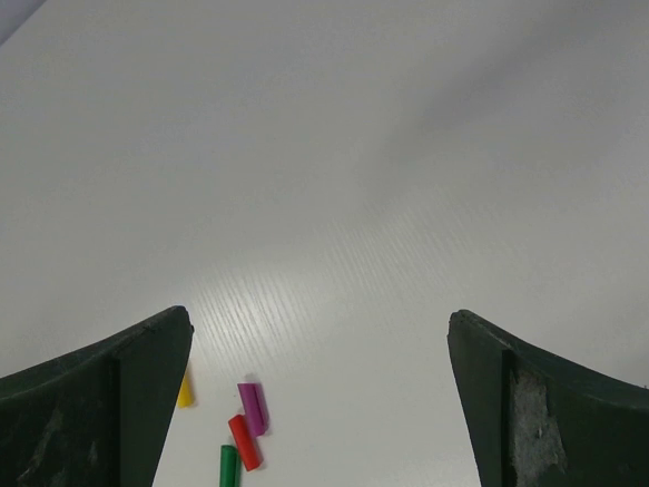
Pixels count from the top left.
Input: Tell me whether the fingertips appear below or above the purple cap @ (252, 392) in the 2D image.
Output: above
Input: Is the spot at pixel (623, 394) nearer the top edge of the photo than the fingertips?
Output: no
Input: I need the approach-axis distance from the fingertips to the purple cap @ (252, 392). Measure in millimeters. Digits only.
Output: 56
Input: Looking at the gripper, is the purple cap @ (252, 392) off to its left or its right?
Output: left
